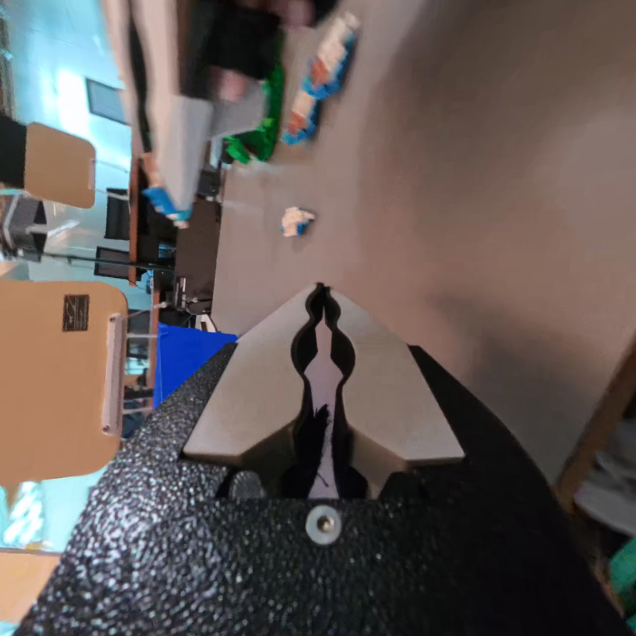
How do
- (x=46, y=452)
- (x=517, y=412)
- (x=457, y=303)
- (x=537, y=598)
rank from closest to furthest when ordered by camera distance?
(x=537, y=598), (x=517, y=412), (x=457, y=303), (x=46, y=452)

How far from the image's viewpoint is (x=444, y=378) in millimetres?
83

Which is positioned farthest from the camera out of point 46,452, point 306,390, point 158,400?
point 46,452

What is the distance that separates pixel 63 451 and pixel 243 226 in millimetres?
484

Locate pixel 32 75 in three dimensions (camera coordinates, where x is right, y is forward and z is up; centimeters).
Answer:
(-257.5, 272.3, 218.5)

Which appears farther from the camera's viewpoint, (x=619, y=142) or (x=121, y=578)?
(x=619, y=142)

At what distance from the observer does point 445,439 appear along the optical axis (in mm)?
67

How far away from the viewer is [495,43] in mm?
121

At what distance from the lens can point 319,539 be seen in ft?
0.168

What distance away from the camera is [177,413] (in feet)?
0.240

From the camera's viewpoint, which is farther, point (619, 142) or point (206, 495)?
point (619, 142)

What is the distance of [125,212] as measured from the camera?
2.393 m

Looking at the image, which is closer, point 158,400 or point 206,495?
point 206,495

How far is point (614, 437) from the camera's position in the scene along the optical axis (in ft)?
0.475

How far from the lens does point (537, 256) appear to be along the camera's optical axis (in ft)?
0.348

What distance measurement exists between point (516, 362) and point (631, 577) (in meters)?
0.345

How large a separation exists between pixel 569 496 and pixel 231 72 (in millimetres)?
214

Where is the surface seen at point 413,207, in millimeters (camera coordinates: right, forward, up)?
(50, 156, 58)

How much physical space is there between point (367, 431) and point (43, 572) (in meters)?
0.993

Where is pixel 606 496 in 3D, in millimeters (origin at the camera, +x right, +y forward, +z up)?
(174, 177, -108)

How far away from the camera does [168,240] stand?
7.606 feet

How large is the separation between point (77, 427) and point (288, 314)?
60.2 cm

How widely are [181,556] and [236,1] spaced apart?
17.1 centimetres
